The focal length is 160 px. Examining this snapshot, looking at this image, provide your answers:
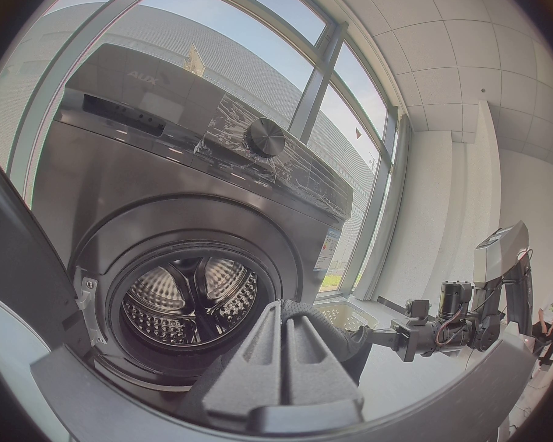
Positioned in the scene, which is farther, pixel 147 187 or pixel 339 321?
pixel 339 321

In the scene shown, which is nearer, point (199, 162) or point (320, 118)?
point (199, 162)

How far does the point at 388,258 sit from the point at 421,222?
0.693 meters

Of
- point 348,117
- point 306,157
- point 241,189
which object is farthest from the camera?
point 348,117

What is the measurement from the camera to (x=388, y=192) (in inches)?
77.34

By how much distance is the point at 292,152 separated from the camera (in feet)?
0.878

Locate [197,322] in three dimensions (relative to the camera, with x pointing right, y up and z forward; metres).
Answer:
(-0.295, -0.376, 0.490)

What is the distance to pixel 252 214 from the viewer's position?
0.828ft

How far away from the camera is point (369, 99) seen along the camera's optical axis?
1.479 metres

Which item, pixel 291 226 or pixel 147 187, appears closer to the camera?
pixel 147 187

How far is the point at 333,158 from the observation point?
4.312ft

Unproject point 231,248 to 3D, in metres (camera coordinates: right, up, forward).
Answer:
(-0.072, -0.045, 0.247)

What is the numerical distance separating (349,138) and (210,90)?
1635 mm

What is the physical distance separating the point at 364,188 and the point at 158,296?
2.095 meters

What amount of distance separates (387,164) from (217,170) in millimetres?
2501

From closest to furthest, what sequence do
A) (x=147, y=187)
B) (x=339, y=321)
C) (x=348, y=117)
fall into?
(x=147, y=187)
(x=339, y=321)
(x=348, y=117)

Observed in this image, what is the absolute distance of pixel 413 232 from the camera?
176.4 centimetres

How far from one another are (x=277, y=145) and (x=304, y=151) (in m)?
0.078

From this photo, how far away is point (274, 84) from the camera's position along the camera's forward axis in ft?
2.894

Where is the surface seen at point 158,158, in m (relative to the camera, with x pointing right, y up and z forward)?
(-0.142, 0.076, 0.156)

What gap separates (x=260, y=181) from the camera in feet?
0.788

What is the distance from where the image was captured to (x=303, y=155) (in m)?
0.286

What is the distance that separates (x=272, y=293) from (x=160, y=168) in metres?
0.302
